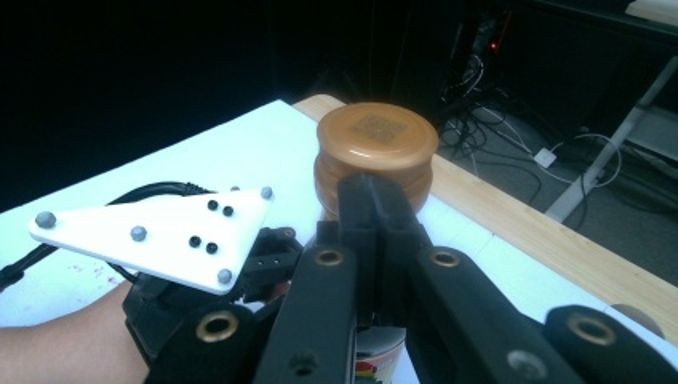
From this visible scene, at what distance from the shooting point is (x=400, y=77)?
1.614 meters

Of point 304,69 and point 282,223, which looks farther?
point 304,69

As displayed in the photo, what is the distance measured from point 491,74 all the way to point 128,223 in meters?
2.053

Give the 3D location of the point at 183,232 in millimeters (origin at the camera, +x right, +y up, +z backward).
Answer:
(-62, -16, -138)

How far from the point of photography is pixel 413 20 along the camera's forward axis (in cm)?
143.9

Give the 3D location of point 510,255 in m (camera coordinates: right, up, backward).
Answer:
(0.187, -0.069, -0.376)

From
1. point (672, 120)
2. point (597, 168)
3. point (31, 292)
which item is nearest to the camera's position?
point (31, 292)

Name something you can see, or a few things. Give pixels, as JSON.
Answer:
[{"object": "cap", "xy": [376, 148]}]

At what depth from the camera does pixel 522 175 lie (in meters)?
1.537

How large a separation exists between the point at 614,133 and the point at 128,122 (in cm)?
169.5

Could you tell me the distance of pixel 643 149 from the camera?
135.6 cm

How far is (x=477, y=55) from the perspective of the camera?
68.08 inches

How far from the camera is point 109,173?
44.3cm

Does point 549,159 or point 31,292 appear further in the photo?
point 549,159

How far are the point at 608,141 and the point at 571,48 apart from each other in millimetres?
409

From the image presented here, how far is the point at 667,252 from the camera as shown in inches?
49.12

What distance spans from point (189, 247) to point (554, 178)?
1721 millimetres

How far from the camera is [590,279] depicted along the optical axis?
1.240ft
